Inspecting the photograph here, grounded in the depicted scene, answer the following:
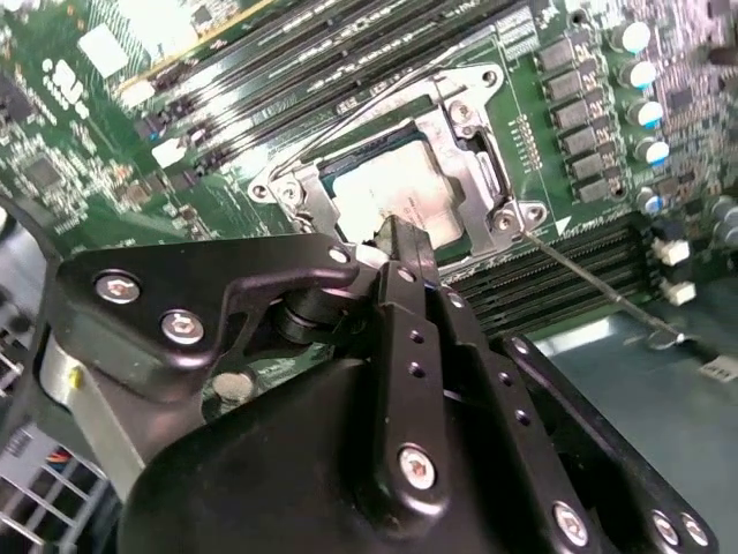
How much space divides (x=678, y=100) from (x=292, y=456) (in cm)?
17.6

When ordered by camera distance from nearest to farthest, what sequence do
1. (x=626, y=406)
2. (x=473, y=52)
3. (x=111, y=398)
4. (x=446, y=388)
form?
(x=111, y=398)
(x=446, y=388)
(x=473, y=52)
(x=626, y=406)

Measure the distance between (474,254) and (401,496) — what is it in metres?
0.130

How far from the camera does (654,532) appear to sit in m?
0.078

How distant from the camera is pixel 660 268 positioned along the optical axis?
0.181 m

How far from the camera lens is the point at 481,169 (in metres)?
0.161

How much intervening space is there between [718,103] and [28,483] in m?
0.330

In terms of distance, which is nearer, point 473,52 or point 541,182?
point 473,52

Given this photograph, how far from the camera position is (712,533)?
84 millimetres

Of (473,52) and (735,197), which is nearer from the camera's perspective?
(473,52)

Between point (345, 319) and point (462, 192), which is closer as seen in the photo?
point (345, 319)

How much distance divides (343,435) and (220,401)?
187mm

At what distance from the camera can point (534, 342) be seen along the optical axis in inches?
8.48

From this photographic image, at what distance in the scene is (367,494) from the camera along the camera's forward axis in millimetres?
63

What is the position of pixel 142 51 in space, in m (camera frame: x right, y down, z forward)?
(-0.078, -0.077, 0.157)

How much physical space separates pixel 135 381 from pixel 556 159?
160mm

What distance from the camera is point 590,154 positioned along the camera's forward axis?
166mm

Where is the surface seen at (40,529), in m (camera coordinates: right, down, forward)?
(-0.152, 0.119, 0.210)

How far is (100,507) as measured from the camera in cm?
24.5

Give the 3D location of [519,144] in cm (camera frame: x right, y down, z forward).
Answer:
(5.7, -4.8, 17.0)

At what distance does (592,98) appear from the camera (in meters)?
0.160

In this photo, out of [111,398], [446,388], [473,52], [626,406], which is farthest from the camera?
[626,406]

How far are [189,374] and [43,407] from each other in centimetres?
3.4
